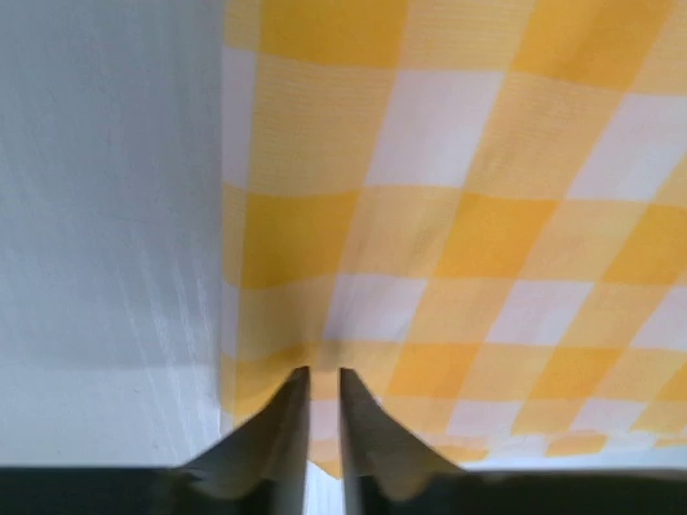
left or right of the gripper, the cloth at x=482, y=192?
Right.
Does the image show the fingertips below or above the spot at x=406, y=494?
Above.
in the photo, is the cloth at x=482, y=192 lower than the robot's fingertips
No.
